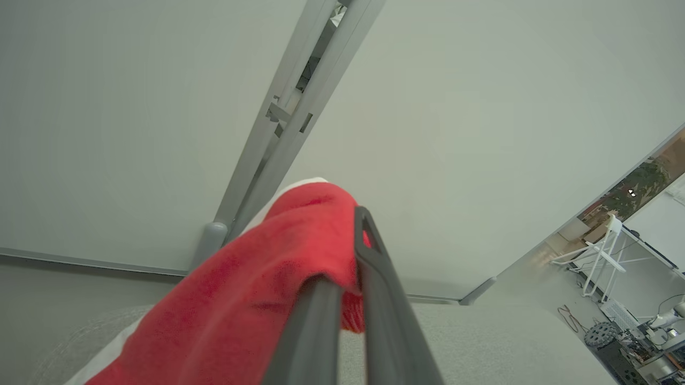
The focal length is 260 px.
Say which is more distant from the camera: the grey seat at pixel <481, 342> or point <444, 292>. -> point <444, 292>
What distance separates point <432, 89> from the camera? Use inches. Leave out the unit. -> 17.8
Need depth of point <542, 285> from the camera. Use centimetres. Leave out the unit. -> 228.0
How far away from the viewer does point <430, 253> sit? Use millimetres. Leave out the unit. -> 801
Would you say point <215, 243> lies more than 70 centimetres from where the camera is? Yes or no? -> no
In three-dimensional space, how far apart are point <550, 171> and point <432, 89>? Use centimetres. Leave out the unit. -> 48.3
